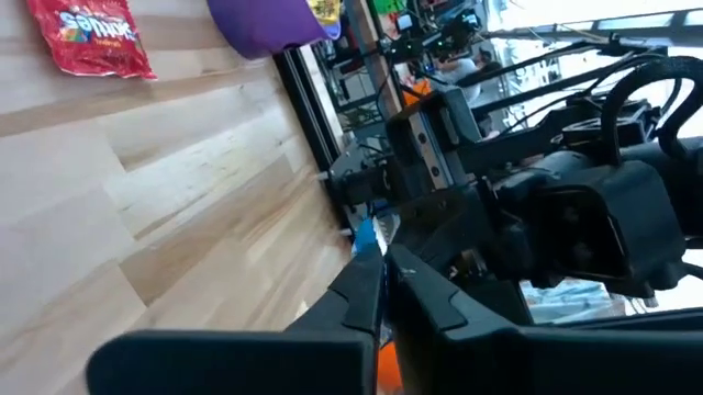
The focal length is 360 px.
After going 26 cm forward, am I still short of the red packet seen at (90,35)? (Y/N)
N.
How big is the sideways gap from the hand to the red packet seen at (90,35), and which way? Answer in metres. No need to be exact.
Should be 0.20 m to the left.
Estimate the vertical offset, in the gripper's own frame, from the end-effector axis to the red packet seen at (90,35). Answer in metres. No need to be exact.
You'd move 0.08 m up.
